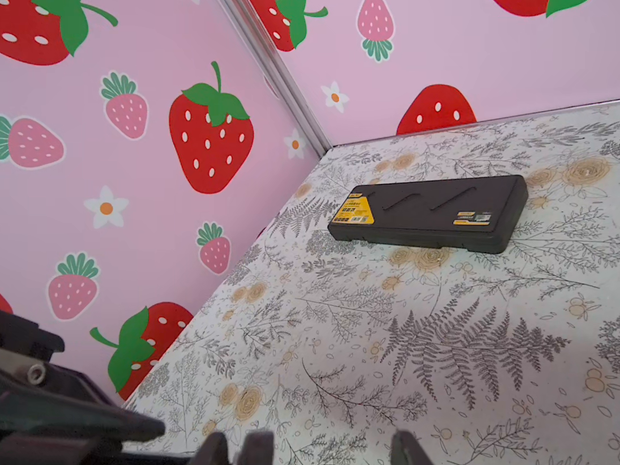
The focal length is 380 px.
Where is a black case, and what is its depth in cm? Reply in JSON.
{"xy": [451, 212], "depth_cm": 42.9}
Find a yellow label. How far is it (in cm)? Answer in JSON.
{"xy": [353, 212], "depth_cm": 54.1}
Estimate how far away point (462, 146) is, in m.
0.549
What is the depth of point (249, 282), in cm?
62.8
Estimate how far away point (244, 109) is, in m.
0.759
